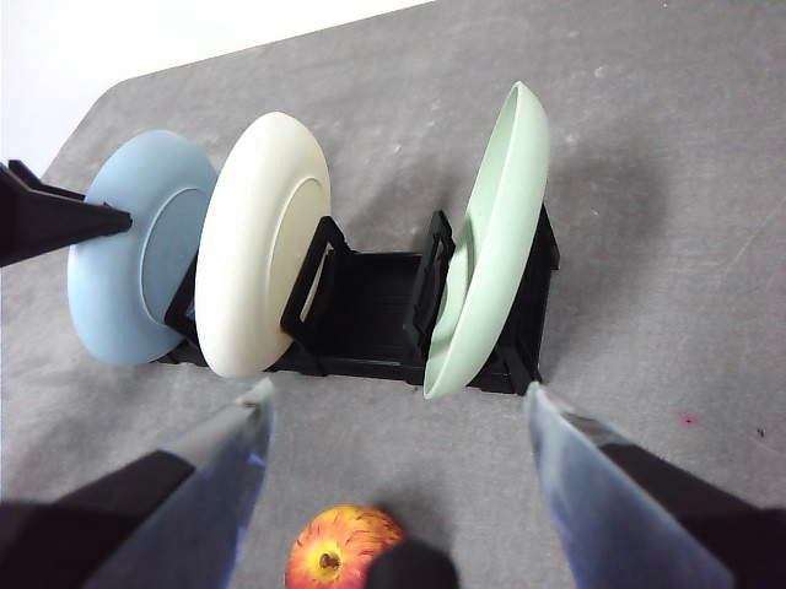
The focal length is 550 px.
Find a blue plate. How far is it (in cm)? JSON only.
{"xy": [127, 275], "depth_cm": 40.4}
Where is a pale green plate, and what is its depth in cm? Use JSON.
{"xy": [504, 209], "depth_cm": 26.0}
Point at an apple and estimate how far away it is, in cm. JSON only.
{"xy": [332, 555], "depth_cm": 31.5}
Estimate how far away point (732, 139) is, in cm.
42.6
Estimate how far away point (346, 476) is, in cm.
40.1
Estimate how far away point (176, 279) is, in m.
0.461
